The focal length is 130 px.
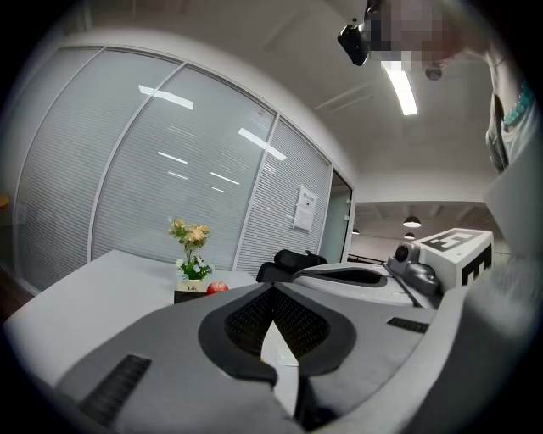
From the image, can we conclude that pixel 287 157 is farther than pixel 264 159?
Yes

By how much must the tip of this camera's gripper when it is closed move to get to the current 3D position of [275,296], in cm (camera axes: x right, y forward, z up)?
(-0.6, -1.3, -1.3)

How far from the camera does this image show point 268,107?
3.740 ft

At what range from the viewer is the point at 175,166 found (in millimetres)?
738

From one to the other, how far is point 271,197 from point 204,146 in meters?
0.733

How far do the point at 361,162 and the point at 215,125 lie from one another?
2.987 meters

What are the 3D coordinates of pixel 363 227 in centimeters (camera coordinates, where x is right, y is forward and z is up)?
(338.8, 420.6, -39.1)

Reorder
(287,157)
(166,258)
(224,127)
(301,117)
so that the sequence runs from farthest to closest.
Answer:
(301,117), (287,157), (224,127), (166,258)

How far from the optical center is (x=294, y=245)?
140.7cm

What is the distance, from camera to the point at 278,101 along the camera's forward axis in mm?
1229

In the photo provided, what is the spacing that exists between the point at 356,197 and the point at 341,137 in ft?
4.043

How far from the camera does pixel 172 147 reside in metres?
0.712

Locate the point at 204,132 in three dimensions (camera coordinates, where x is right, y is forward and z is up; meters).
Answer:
(-0.540, 0.828, 0.666)

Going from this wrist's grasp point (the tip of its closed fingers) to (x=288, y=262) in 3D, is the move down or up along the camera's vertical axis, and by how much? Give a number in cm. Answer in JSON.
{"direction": "down", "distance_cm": 30.0}

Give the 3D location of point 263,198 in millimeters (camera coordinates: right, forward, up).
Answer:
(-86, 1158, 169)

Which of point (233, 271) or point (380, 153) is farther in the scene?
point (380, 153)

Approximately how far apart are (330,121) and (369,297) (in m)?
2.693

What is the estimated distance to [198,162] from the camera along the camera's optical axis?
832 mm

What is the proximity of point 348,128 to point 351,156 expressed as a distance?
1.917 ft

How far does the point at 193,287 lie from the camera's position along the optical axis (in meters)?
0.492

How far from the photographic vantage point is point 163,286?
1.488 feet

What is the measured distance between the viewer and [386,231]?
3.632 metres

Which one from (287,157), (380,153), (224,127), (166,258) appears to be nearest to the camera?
(166,258)

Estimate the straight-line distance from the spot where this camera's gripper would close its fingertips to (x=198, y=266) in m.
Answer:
0.562

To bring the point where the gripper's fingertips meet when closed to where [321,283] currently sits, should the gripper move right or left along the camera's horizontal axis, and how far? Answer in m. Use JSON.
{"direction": "right", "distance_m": 0.035}

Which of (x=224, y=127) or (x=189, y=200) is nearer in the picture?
(x=189, y=200)

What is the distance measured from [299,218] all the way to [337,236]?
4.461ft
